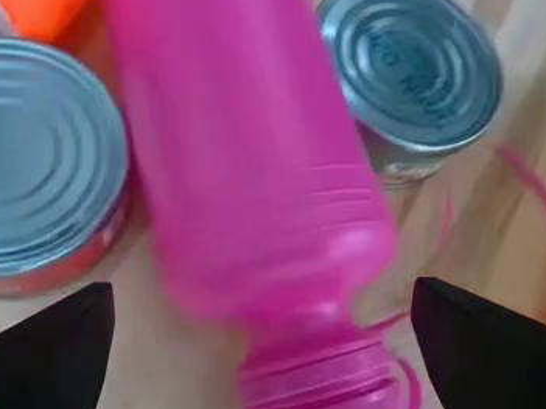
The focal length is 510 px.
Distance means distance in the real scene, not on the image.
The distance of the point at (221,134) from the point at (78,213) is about 2.1 in.
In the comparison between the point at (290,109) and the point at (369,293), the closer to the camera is the point at (290,109).
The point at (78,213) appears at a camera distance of 6.1 in.
